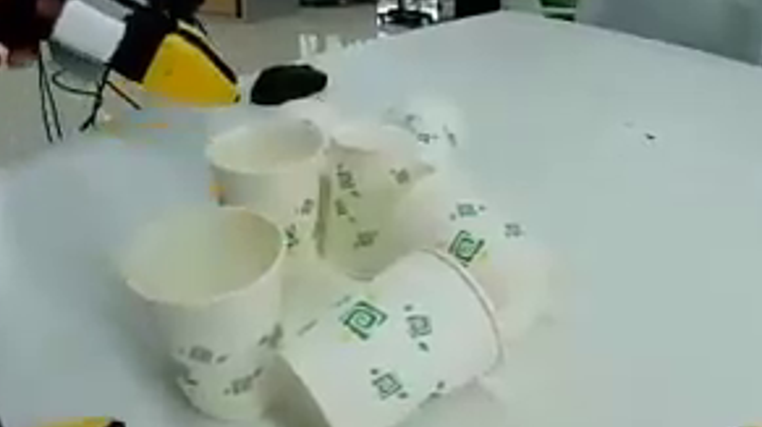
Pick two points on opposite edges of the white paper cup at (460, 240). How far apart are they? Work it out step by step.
Actual size ≈ 10.0 cm
Edge pixels: (405, 196), (546, 308)
Size in the image = √((546 − 405)² + (308 − 196)²) = 180 px
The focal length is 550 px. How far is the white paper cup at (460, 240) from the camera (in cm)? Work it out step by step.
Distance = focal length × actual size / size in the image = 550 × 10.0 / 180 = 30.6 cm
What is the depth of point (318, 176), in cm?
32.2
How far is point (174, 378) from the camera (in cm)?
25.5
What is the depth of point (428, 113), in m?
0.430
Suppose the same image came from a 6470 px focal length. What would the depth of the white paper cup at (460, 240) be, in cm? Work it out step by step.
Distance = focal length × actual size / size in the image = 6470 × 10.0 / 180 = 359.4 cm
